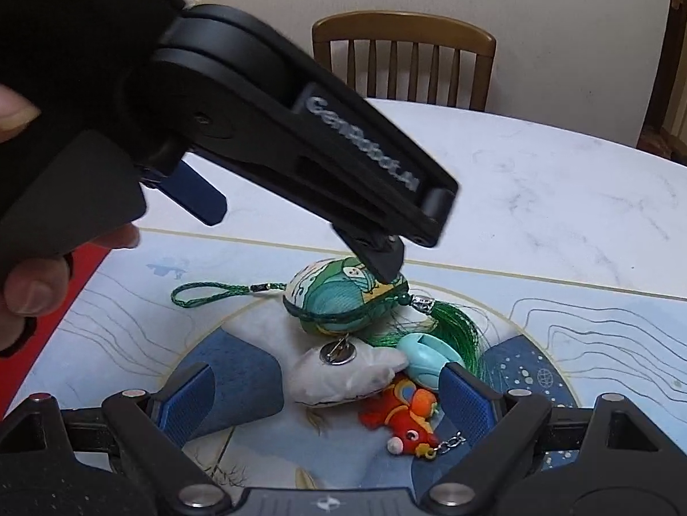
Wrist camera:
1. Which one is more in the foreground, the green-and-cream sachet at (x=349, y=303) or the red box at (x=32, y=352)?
the green-and-cream sachet
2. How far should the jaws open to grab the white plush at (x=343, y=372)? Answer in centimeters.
3 cm
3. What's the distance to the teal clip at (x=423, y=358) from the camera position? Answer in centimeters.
20 cm
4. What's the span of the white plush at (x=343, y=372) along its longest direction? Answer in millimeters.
59 mm
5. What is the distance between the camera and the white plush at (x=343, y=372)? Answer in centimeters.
19 cm
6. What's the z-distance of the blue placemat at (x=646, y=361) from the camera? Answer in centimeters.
22 cm
